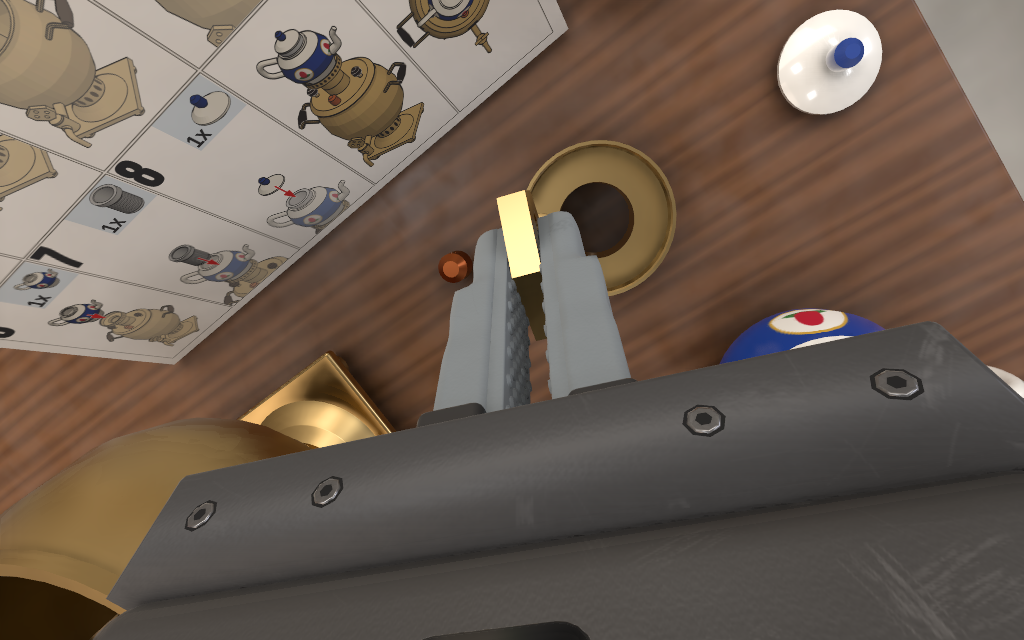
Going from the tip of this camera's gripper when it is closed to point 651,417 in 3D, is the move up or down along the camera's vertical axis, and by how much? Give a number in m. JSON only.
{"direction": "down", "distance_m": 0.034}

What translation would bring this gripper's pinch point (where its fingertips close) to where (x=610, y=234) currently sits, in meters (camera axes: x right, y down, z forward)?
(0.066, -0.041, 0.205)

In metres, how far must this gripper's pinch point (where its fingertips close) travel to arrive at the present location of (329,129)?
0.22

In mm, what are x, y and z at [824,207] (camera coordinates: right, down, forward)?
(213, -77, 333)

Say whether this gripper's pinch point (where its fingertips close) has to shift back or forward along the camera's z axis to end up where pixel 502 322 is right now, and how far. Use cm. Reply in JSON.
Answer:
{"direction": "back", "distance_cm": 4.3}

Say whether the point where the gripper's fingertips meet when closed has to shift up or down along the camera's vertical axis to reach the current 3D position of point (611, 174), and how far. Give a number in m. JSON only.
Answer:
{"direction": "up", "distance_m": 0.071}

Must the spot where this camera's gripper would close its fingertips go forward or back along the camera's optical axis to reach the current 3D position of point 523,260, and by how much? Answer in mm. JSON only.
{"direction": "back", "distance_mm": 23}

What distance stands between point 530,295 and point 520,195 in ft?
0.09

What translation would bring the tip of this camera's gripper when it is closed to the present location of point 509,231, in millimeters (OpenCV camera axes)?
(-7, -2, -20)

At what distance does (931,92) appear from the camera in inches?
12.13

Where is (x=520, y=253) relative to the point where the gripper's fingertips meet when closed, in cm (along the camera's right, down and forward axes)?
(-0.4, 0.4, -2.2)

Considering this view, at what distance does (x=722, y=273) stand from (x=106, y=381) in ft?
1.78

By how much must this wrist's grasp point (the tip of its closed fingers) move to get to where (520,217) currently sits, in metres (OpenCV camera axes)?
(-0.004, -0.006, -0.020)

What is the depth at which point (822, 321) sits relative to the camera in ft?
0.96

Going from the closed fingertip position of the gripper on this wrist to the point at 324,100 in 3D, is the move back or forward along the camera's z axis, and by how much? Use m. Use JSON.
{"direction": "forward", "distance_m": 0.134}

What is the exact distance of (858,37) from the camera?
292 millimetres

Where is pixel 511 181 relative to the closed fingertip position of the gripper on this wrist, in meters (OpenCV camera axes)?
(-0.006, -0.079, 0.205)

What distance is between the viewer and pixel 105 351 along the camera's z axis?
0.38 meters

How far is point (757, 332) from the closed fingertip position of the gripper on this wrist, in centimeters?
21.9
